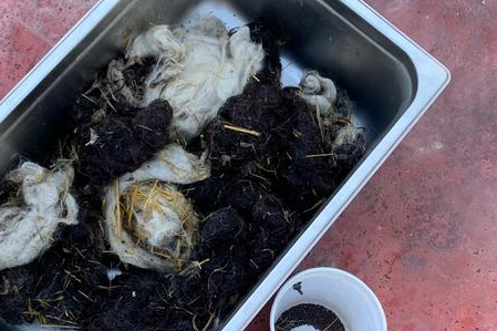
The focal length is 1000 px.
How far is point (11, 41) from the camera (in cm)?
109.6
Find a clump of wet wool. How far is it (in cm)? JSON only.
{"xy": [196, 69], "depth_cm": 104.5}
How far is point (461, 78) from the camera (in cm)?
112.2
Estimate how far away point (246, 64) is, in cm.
105.3
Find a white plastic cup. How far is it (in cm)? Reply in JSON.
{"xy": [345, 309], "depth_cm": 107.8}
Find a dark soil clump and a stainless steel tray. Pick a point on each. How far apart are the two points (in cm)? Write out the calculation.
Dark soil clump: pixel (124, 143), depth: about 99.2 cm
Stainless steel tray: pixel (39, 109), depth: about 102.0 cm
Offset in the image plane: about 9.7 cm
Depth offset = 102.0 - 99.2 = 2.8 cm
Total distance = sqrt(offset in the image plane^2 + depth offset^2) = sqrt(9.7^2 + 2.8^2) = 10.1 cm
